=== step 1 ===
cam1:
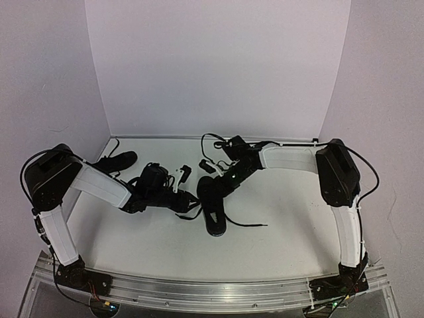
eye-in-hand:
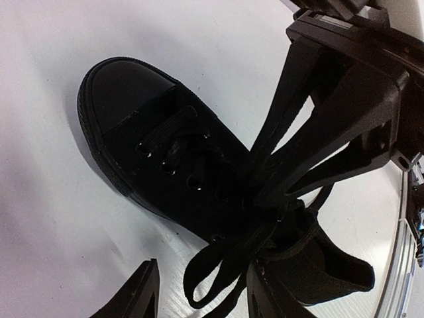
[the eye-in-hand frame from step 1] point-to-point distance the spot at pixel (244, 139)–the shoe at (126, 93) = 12 cm
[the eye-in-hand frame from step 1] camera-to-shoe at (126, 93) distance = 13 cm
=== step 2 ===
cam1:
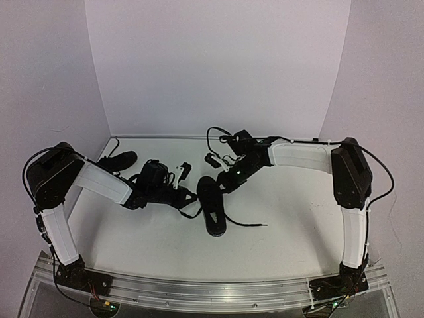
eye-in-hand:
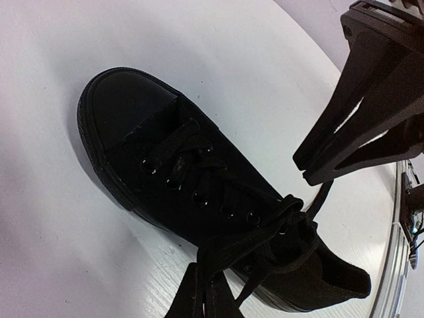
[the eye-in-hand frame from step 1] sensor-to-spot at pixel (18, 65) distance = 14 cm
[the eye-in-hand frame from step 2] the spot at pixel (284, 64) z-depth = 34 cm
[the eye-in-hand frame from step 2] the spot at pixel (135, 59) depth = 20 cm
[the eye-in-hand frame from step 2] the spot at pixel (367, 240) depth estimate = 26 cm
